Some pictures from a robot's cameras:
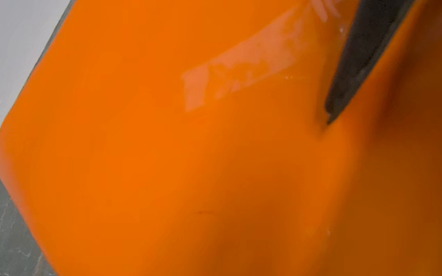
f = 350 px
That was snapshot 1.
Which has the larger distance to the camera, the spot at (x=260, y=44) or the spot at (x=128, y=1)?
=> The spot at (x=128, y=1).
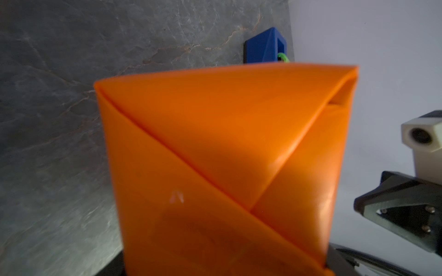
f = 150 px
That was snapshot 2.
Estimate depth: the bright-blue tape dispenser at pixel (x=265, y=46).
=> 289 mm.
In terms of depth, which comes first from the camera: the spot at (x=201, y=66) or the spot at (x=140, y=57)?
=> The spot at (x=140, y=57).
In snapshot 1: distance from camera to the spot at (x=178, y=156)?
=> 129 mm.
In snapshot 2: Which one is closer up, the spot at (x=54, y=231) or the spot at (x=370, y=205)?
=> The spot at (x=54, y=231).
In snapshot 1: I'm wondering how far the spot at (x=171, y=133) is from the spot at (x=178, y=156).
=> 11 mm.
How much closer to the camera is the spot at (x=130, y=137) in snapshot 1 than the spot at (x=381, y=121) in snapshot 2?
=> 361 mm.
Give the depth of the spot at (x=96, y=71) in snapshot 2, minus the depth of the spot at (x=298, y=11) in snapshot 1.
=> 27 mm.
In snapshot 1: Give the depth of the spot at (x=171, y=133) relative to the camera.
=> 136 mm.
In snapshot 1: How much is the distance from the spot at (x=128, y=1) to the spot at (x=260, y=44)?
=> 90 mm.
